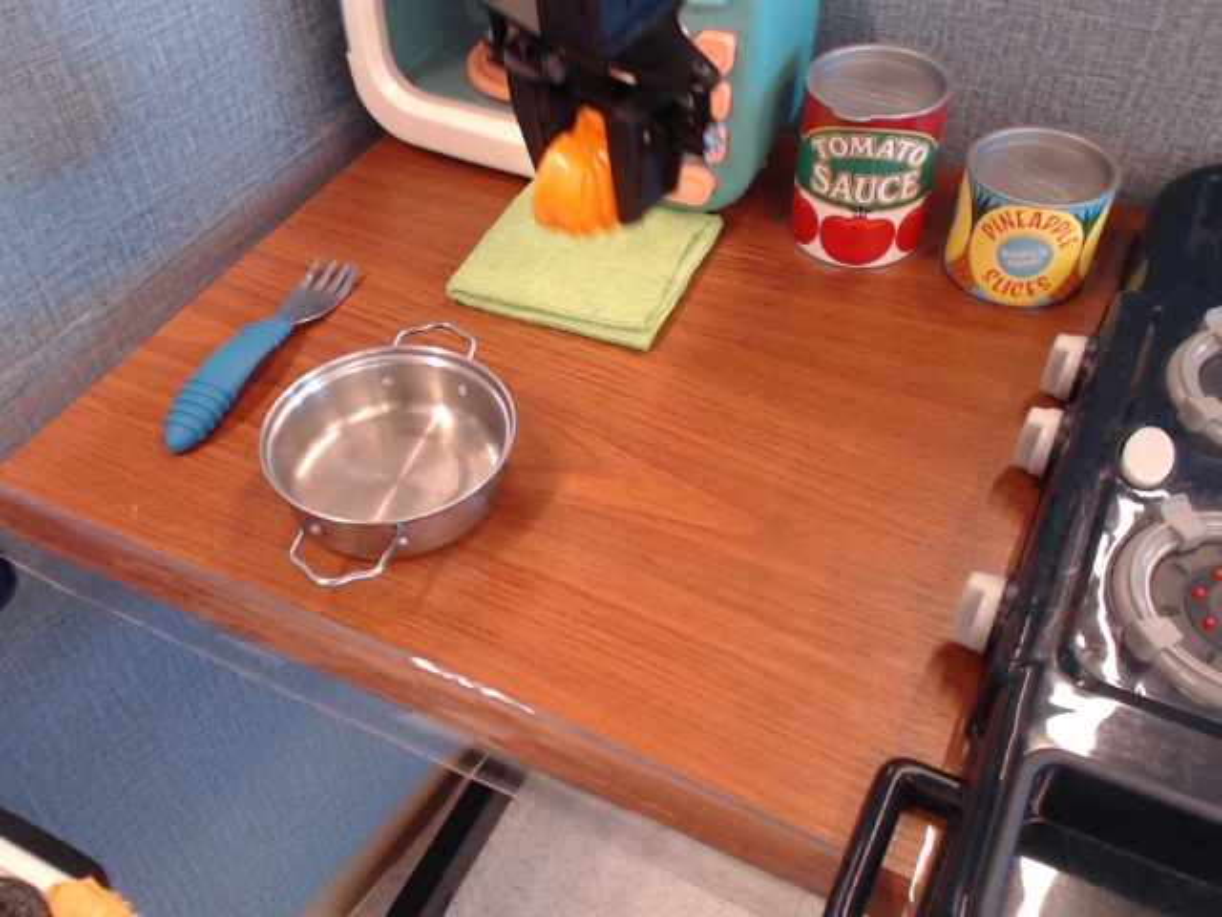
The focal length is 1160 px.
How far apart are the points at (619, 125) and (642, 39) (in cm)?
2.8
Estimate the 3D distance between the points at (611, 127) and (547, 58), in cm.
4.2
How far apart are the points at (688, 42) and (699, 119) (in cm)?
2.5
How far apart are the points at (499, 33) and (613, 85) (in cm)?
5.3
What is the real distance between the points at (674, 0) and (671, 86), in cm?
4.2
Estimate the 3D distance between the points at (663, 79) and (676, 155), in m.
0.050
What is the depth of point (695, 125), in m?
0.371
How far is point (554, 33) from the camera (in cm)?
37.5
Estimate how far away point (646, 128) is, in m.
0.376
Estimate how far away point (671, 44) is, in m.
0.369
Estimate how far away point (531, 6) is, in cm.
38.9
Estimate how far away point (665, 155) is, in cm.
40.9
